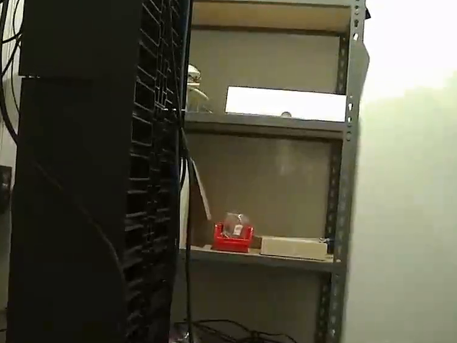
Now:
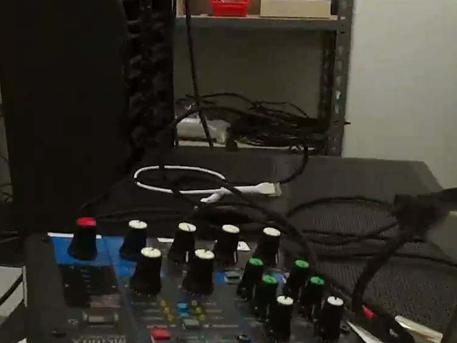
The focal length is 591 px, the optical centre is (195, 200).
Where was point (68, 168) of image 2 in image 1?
out of view
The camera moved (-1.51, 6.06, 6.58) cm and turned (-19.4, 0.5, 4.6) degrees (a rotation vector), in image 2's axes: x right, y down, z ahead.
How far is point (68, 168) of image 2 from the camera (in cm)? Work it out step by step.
Match in image 1: out of view, so can't triangulate
Depth ≈ 65.6 cm
